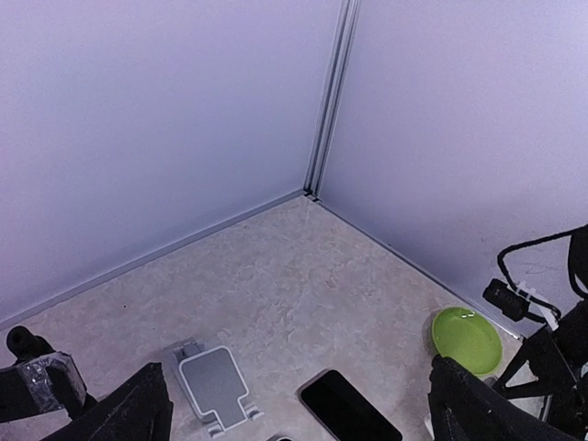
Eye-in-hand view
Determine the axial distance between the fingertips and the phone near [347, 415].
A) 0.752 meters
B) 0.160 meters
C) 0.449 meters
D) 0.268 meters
B) 0.160 meters

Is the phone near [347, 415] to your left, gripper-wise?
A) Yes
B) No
B) No

